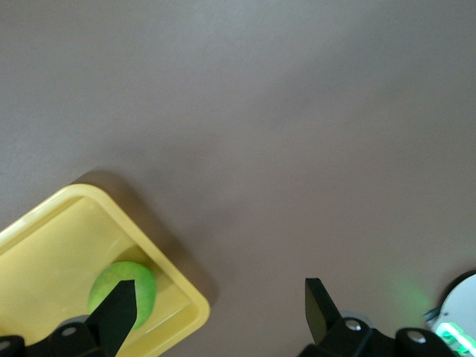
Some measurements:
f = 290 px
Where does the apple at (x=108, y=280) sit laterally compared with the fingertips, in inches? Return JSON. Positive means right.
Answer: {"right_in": -5.5}
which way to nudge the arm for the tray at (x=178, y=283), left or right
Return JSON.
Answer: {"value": "left"}
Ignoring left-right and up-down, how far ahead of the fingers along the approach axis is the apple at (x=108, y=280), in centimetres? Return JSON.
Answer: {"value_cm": 16.2}
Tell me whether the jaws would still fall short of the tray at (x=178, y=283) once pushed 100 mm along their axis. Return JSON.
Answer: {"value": true}
